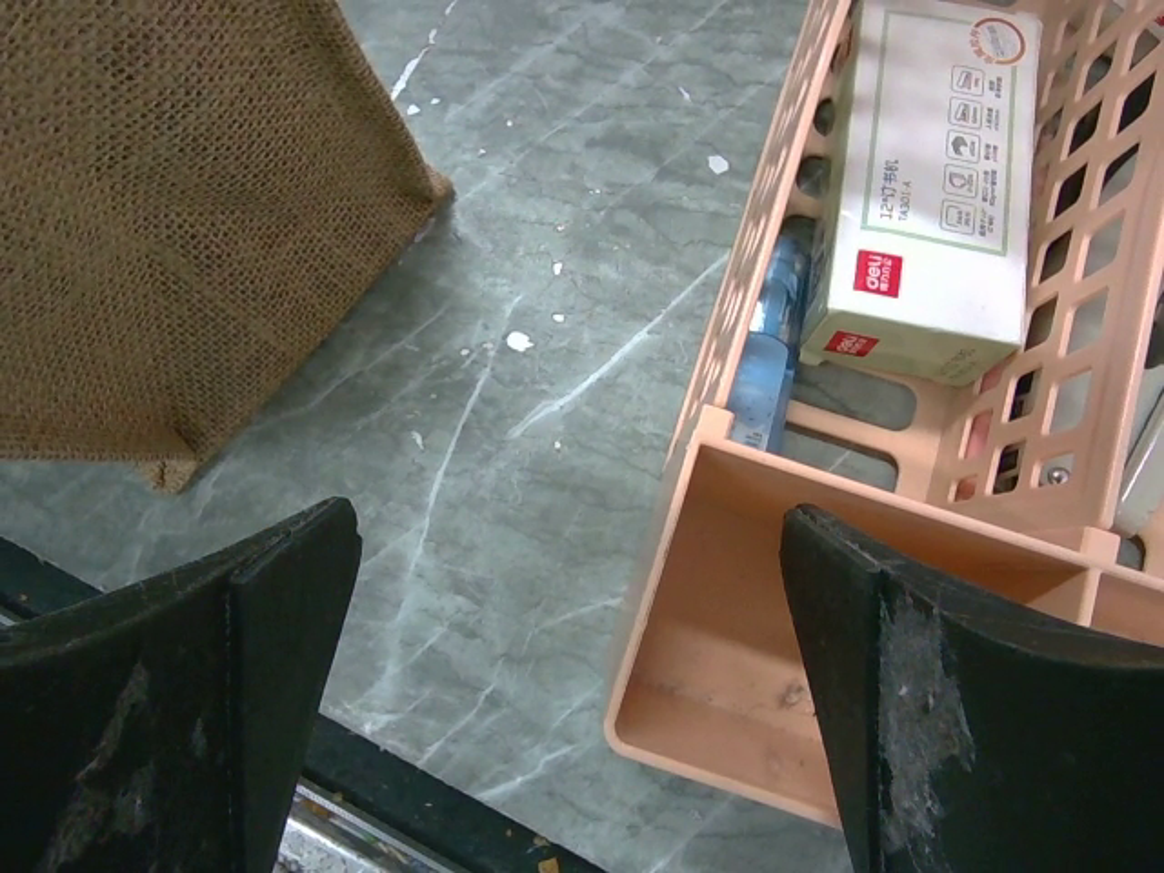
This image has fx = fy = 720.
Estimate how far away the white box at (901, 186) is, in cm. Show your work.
Physical size ≈ 5.5 cm
Endpoints: (834, 176), (1028, 205)
Apparent size = √((1028 − 834)² + (205 − 176)²) = 196 px
Distance = focal length × physical size ÷ apparent size = 720 × 5.5 ÷ 196 = 20.2 cm
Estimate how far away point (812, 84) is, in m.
0.159
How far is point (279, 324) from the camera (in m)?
0.220
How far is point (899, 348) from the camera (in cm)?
20.7
